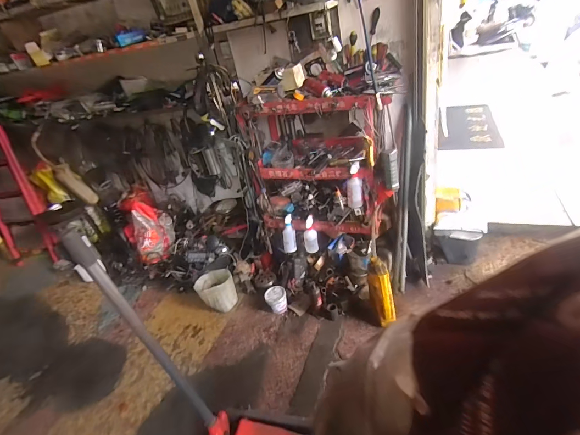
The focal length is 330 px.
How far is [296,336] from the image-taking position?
1.656 m

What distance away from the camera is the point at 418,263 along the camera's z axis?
1734 millimetres

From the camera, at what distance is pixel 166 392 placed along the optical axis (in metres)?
1.586

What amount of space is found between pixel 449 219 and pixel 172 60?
200.6 centimetres

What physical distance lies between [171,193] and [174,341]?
44.21 inches

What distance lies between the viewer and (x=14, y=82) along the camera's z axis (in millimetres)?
2066

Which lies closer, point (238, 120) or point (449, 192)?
point (238, 120)

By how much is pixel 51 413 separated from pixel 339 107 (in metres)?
1.915

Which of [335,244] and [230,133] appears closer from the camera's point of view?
[230,133]

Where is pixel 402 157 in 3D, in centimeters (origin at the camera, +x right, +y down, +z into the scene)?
(57.1, -30.1, 164.9)

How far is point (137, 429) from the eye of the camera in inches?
57.60

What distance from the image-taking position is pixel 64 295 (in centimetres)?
228.1

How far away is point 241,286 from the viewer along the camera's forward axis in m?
1.992

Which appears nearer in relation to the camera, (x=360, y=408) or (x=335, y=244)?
(x=360, y=408)

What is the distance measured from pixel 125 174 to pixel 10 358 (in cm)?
134.2

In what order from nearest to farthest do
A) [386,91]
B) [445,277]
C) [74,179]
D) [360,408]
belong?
[360,408]
[386,91]
[445,277]
[74,179]

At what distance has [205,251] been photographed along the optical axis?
201.6 cm

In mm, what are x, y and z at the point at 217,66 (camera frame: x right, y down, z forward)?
(-351, -737, 1638)

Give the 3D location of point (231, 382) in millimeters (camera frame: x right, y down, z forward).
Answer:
(-276, 792, 1603)

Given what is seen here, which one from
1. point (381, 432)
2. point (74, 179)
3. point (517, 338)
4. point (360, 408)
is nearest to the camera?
point (517, 338)

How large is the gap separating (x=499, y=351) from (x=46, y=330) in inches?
101.78

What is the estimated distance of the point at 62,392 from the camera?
1647 mm

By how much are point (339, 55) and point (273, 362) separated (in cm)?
149.1
